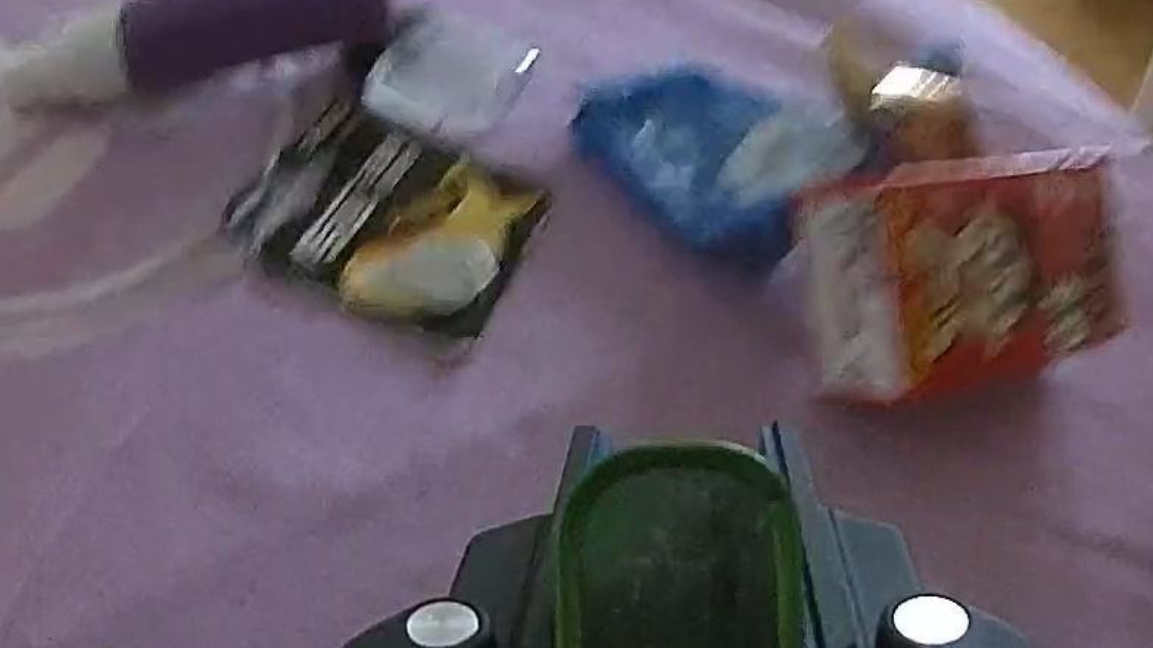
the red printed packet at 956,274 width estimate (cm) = 5
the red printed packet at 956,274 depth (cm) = 19
